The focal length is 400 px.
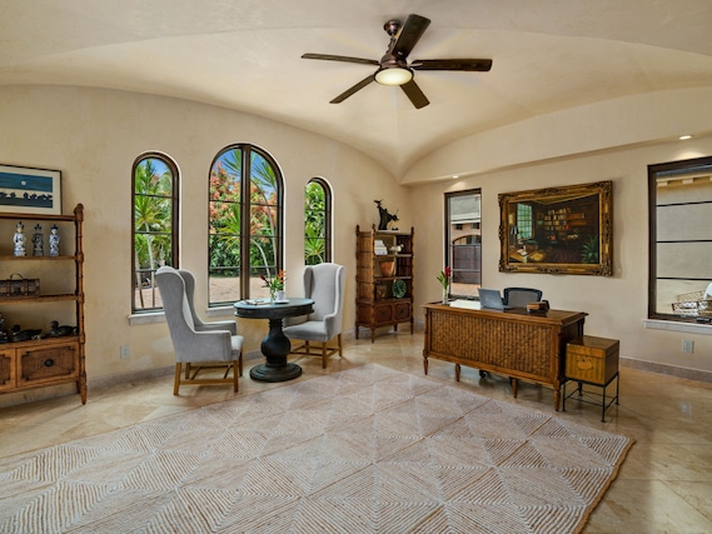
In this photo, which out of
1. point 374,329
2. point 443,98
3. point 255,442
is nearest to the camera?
point 255,442

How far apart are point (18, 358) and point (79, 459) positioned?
1.22m

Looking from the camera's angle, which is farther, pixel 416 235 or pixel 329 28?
pixel 416 235

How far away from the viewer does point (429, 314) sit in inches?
163

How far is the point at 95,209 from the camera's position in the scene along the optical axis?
3.85 metres

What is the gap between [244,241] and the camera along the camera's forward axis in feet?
16.3

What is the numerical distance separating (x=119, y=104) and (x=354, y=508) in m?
4.16

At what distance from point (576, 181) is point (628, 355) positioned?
7.13 feet

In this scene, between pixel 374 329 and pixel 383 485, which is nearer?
pixel 383 485

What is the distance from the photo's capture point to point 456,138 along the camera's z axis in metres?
5.73

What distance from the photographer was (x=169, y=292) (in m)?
3.54

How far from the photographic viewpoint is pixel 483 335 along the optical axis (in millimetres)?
3680

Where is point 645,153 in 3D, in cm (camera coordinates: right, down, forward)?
(325, -128, 440)

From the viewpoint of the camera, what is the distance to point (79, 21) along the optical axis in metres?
2.47

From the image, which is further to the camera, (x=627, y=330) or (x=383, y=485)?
(x=627, y=330)

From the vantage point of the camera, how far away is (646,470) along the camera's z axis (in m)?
2.37

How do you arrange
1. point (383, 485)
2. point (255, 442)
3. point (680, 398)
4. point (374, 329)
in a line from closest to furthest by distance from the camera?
point (383, 485), point (255, 442), point (680, 398), point (374, 329)

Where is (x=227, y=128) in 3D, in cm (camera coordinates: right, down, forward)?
(-153, -164, 471)

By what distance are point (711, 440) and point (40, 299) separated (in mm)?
5201

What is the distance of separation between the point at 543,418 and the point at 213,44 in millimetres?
3970

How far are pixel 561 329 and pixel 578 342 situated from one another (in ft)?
0.79

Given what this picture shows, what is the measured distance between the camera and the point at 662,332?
4310mm

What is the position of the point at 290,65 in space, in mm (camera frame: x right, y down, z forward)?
(-583, -1809, 3562)
